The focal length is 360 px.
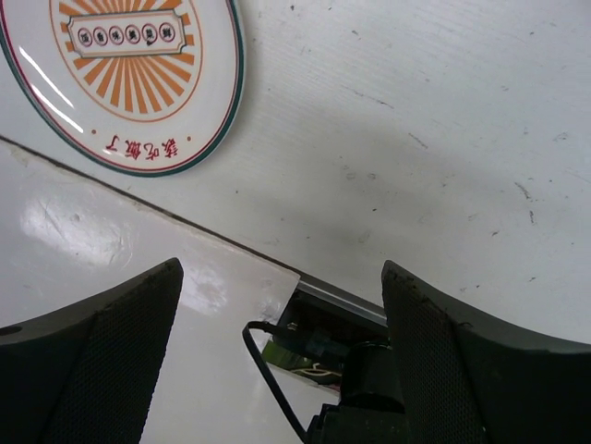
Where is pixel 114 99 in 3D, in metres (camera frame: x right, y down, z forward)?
(-0.139, -0.098, 0.275)

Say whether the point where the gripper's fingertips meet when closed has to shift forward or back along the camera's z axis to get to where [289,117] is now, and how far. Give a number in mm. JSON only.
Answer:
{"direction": "forward", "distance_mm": 107}

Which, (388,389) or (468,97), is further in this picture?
(388,389)

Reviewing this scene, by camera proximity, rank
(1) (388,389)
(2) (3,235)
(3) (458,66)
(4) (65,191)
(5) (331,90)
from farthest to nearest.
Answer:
(2) (3,235), (4) (65,191), (1) (388,389), (5) (331,90), (3) (458,66)

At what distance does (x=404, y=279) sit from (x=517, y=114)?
171mm

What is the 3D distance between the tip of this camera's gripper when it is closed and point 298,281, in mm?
177

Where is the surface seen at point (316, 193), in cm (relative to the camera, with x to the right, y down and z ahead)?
(1.6, -2.6, 28.2)

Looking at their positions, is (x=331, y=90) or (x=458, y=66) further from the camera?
(x=331, y=90)

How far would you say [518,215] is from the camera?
256 millimetres

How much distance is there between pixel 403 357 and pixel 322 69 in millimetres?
188

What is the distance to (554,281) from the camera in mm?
275

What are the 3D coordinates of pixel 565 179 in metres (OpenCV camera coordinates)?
(0.179, -0.032, 0.237)

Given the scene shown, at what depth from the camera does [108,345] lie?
0.092 m

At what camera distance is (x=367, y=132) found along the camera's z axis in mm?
250

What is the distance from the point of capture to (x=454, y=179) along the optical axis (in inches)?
9.97

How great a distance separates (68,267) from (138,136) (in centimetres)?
19.2

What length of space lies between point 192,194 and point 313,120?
12.3 cm

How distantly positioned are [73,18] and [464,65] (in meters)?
0.266

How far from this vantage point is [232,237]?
322 mm

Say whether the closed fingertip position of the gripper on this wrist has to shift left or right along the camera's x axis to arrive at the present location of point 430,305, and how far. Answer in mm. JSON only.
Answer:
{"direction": "right", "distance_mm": 42}

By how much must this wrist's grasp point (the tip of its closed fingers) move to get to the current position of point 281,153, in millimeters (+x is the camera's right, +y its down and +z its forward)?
(-5, -72, 122)

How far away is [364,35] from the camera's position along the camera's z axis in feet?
0.726

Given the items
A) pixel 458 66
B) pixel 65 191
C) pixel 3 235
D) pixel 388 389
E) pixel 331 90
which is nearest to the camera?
pixel 458 66

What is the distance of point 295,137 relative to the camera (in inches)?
10.34

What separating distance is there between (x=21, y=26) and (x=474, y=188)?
348 millimetres

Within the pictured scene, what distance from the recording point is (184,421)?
483 mm

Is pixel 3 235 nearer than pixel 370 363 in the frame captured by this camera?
No
